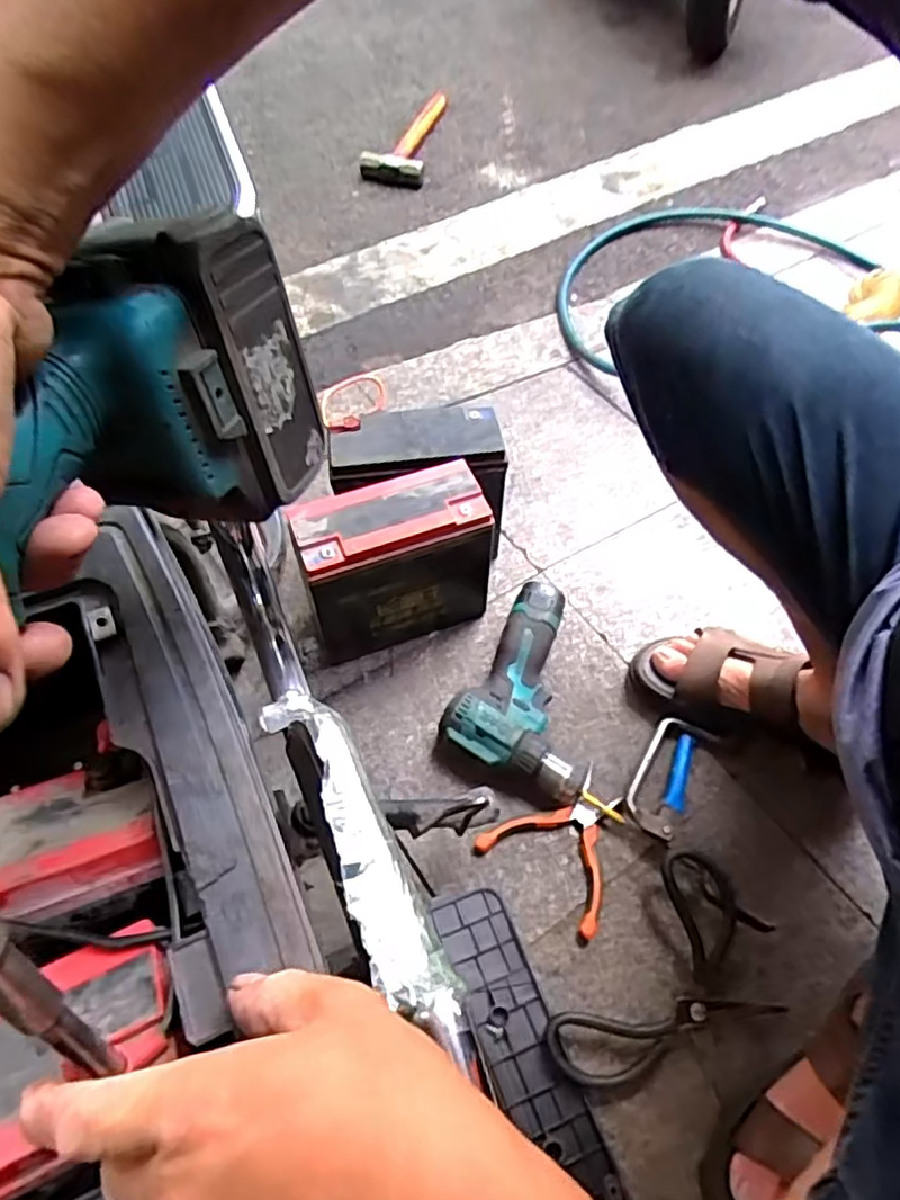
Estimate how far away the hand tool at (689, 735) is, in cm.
68.7
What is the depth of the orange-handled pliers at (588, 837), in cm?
65.7
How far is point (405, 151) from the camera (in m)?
1.440
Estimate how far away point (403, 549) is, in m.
0.684
